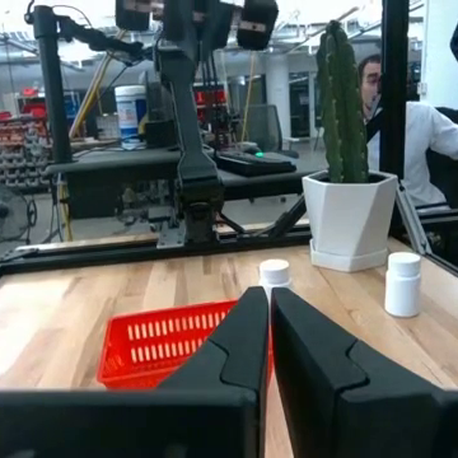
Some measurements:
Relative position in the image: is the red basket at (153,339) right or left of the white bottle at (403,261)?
Left.
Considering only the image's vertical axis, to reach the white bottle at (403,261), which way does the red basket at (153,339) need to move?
Up.
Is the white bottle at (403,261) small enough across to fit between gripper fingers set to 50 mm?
Yes.
